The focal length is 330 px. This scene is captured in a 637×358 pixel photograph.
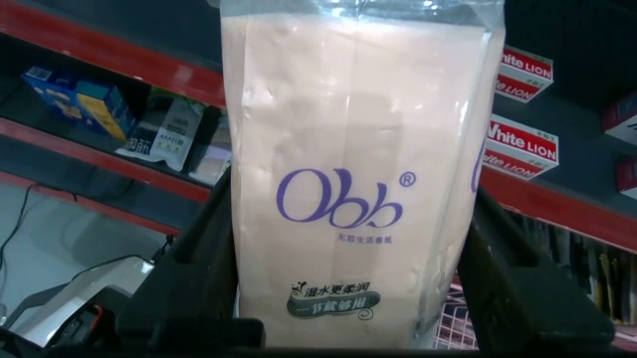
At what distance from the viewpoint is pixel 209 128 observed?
0.79 metres

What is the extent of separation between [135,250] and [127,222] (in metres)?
0.10

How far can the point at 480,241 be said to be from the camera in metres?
0.09

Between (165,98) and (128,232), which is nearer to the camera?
(165,98)

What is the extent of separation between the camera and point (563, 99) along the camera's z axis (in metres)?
0.43

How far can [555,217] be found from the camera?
0.38 m

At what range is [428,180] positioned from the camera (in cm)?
7.9

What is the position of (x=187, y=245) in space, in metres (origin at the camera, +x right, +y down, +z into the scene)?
(-0.032, 0.016, 0.082)

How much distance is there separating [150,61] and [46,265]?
1087mm

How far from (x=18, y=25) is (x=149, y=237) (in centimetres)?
89.0

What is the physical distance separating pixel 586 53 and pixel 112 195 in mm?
1264

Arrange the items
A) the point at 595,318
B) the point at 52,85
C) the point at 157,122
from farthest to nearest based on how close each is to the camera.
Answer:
the point at 157,122 > the point at 52,85 > the point at 595,318

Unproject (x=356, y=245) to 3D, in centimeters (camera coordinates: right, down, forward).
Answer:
(1.0, 1.7, 8.5)

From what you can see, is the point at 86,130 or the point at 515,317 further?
the point at 86,130

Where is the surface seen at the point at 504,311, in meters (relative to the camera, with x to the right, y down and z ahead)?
(0.043, 0.030, 0.074)

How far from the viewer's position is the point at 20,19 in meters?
0.36

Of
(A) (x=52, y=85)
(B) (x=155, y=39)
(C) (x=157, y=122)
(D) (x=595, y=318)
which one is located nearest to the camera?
(D) (x=595, y=318)

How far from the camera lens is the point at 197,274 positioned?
0.07m

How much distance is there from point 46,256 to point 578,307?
1.42 meters

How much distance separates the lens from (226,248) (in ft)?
0.28

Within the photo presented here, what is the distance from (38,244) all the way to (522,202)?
4.566 ft

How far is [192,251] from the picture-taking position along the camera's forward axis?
0.08 meters

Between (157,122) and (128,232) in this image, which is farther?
(128,232)
